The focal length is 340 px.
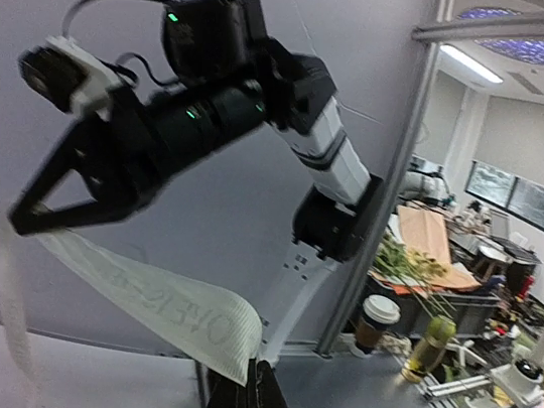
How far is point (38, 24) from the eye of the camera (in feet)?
1.319

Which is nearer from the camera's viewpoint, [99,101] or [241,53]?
[99,101]

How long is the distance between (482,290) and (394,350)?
0.540 m

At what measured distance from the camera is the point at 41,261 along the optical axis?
1.742 ft

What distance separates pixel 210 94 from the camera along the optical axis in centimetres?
23.3

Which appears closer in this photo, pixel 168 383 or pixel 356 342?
pixel 168 383

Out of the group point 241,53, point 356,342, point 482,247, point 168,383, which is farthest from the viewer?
point 482,247

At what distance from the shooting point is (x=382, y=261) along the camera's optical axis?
1.052 m

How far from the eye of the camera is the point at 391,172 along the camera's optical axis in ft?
2.149

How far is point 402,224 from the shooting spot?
53.52 inches

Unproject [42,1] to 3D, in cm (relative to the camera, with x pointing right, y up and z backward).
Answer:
(-35.7, 32.1, -39.0)

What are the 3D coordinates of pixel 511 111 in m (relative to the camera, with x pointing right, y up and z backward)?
(3.783, 1.421, -4.372)

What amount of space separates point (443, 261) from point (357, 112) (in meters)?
1.026

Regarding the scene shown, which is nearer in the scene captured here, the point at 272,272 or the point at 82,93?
the point at 82,93

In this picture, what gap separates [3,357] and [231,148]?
1.874ft

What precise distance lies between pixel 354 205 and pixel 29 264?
578 mm

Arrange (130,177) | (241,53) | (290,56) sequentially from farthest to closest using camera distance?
(290,56) > (241,53) > (130,177)

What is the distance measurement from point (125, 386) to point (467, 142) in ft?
18.758

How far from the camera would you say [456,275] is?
117.7cm

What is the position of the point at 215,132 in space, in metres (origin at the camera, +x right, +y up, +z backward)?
(-0.040, 0.050, -0.235)

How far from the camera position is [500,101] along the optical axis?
14.923 feet

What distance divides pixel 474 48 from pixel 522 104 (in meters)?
1.630

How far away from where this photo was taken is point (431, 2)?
0.573 metres
